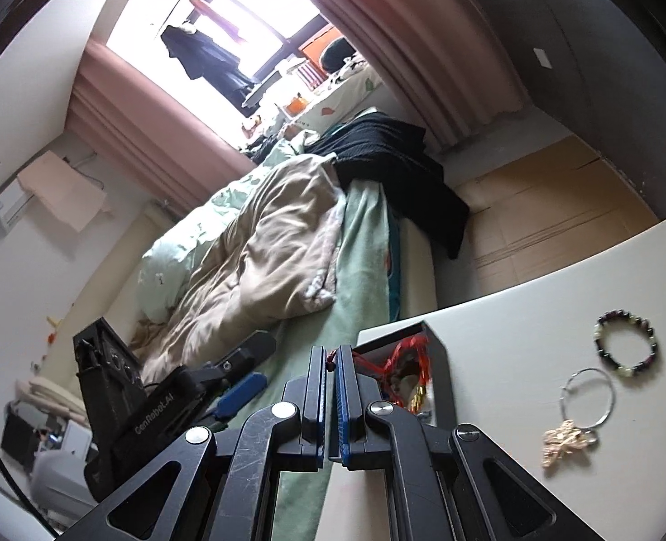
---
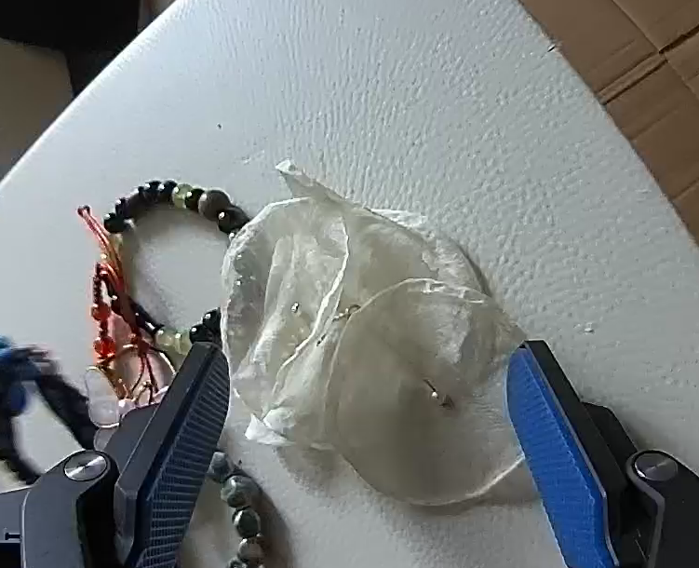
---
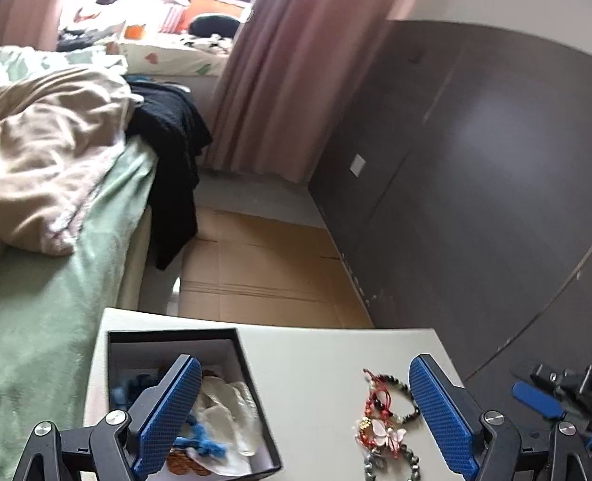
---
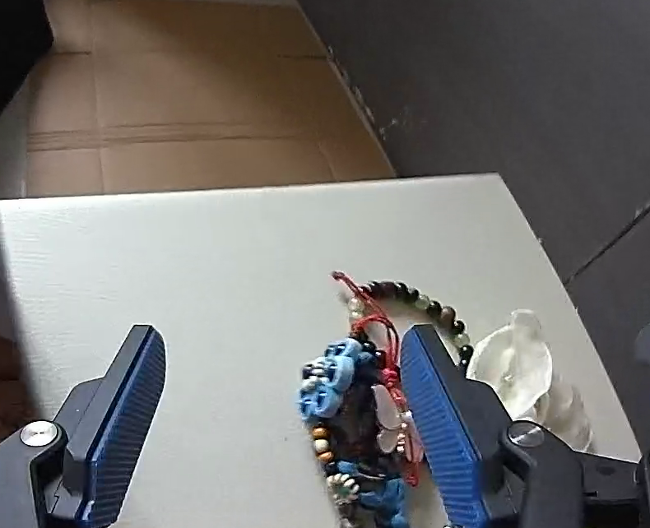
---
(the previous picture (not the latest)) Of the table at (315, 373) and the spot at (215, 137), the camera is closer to the table at (315, 373).
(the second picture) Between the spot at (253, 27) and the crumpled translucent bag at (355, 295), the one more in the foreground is the crumpled translucent bag at (355, 295).
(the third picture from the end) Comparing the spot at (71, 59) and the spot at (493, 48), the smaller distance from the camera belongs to the spot at (493, 48).
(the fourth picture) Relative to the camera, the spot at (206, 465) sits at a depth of 189 mm.
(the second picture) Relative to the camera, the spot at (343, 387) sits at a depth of 138 mm.
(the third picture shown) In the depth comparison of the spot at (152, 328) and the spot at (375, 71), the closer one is the spot at (152, 328).
